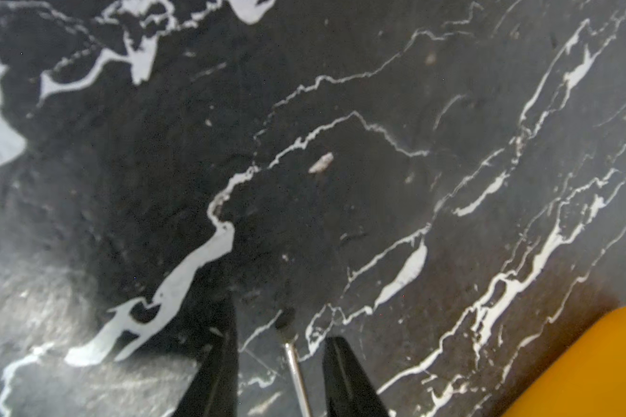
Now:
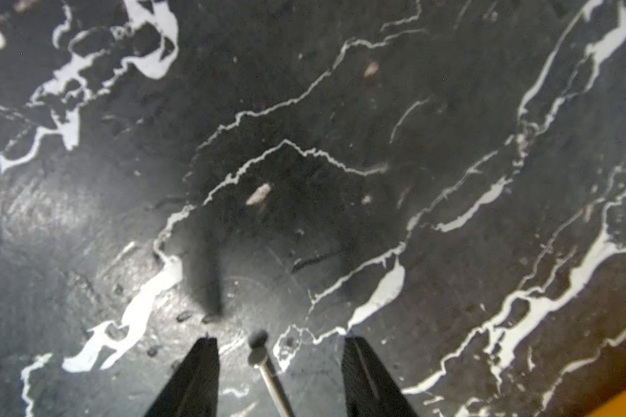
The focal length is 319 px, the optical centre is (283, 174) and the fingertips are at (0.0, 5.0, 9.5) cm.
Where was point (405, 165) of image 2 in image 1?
[442, 151]
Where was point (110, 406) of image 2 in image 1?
[111, 411]
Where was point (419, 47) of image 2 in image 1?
[466, 47]
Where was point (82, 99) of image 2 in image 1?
[165, 28]
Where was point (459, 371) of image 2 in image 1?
[452, 348]
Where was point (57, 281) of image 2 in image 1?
[83, 245]
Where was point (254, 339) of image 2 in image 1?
[290, 319]
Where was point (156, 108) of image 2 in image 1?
[242, 55]
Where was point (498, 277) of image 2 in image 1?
[489, 260]
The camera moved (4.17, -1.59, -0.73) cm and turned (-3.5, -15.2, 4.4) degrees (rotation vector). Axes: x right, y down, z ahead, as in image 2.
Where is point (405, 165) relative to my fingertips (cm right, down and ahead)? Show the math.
Match in image 1: (442, 151)
Lens distortion: small
With the camera's turn undone = (442, 151) rotated by (3.5, 15.2, -4.4) degrees = (565, 106)
Shift in x = 565 − 405 = 160 px
Pixels from centre = 565 − 283 = 282 px
Depth = (focal length × move right − pixels from centre × move ahead) ÷ shift = (319 × 4.17 − 282 × (-0.73)) ÷ 160 = (1330.23 − (-205.86)) ÷ 160 = 1536.09 ÷ 160 = 9.6 cm
Right of the camera = (x − centre x) × depth ÷ focal length = (405 − 283) × 9.6 ÷ 319 = 3.7 cm
Down from the camera = (y − centre y) × depth ÷ focal length = (165 − 174) × 9.6 ÷ 319 = -0.3 cm
From the fingertips = (right, down, depth) − fingertips = (3.7, -0.3, 9.6) − (0.0, 5.0, 9.5) = (3.7, -5.3, 0.1) cm
Between the fingers? no
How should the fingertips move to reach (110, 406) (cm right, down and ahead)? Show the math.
Match in image 1: (111, 411)
Lens distortion: small
With the camera's turn undone = (111, 411) rotated by (3.5, 15.2, -4.4) degrees = (228, 371)
Shift in x = 228 − 110 = 118 px
Pixels from centre = 228 − 283 = -55 px
Depth = (focal length × move right − pixels from centre × move ahead) ÷ shift = (319 × 4.17 − (-55) × (-0.73)) ÷ 118 = (1330.23 − 40.15) ÷ 118 = 1290.08 ÷ 118 = 10.9 cm
Right of the camera ≈ -5.9 cm
Down from the camera ≈ 7.5 cm
From the fingertips = (right, down, depth) − fingertips = (-5.9, 7.5, 10.9) − (0.0, 5.0, 9.5) = (-5.9, 2.5, 1.4) cm
Between the fingers? no
